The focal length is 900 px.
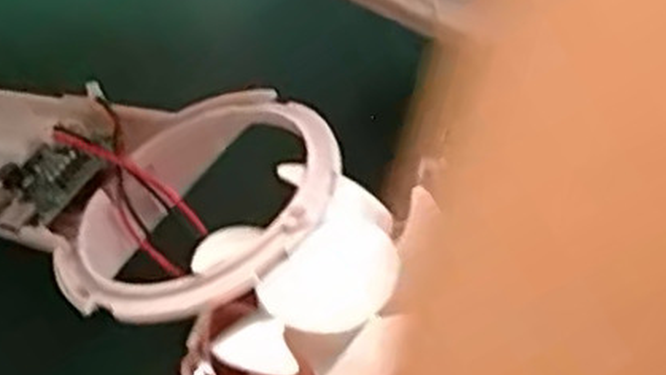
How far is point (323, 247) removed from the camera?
0.17 m

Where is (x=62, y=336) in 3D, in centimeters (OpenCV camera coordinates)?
(-15.6, 8.5, 50.7)

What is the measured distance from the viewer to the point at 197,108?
0.668 feet

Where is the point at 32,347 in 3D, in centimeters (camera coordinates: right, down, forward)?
(-17.1, 9.1, 50.1)

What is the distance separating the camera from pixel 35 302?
1.673ft

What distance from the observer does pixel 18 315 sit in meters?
0.51

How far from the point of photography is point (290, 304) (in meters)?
0.16

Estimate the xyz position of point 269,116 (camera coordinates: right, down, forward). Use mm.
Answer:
(-14, -15, 198)

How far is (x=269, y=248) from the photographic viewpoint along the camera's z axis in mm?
163

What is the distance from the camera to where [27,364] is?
0.50m

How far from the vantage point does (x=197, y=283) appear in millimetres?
163

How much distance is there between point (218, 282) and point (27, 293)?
38.5 cm

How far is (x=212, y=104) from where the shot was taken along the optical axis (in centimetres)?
20.3
